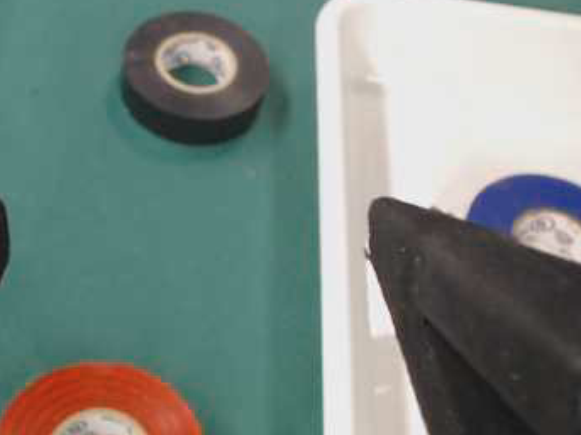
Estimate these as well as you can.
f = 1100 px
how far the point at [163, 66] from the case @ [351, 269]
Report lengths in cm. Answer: About 13.5cm
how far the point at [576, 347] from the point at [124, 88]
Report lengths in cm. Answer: About 39.2cm
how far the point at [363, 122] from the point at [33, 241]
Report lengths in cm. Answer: About 16.0cm
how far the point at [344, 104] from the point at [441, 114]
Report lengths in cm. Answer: About 6.8cm
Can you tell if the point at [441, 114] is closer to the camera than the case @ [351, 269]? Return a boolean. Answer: False
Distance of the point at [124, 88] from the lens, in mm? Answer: About 468mm
